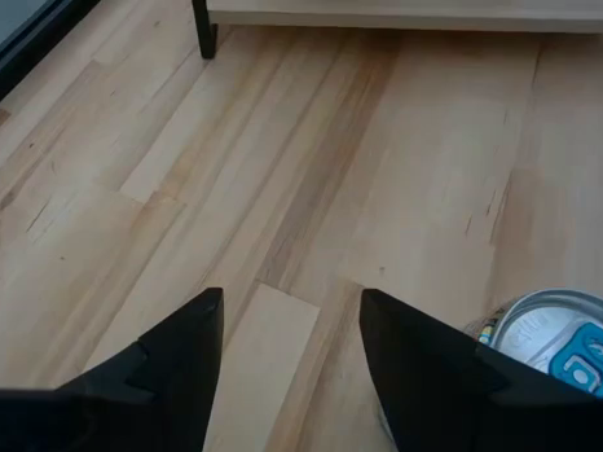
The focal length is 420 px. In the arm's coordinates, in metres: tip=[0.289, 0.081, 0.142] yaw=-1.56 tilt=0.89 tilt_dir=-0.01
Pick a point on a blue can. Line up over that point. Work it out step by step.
Blue can: at (579, 350)
Spot straight below the gripper: (270, 405)
Offset right in the picture ≈ 0.079 m
Offset up in the picture ≈ -0.008 m (measured in the arm's xy plane; from this camera angle, the point appears above the landing spot)
Picture right, in the arm's axes = (cos(yaw), sin(yaw)) = (cos(-1.56), sin(-1.56)) = (0.011, -1.000)
Picture up, in the arm's axes = (-sin(yaw), cos(yaw)) = (1.000, 0.011)
Move = offset right · picture right + offset up · picture up = 0.079 · (0.011, -1.000) + (-0.008) · (1.000, 0.011) = (-0.007, -0.079) m
Goal = tip + move = (0.289, 0.081) + (-0.007, -0.079) = (0.282, 0.002) m
Distance to move = √((-0.007)² + (-0.079)²) = 0.079 m
Lined up before moving (within 0.02 m)? 0.079 ≥ 0.02, so no
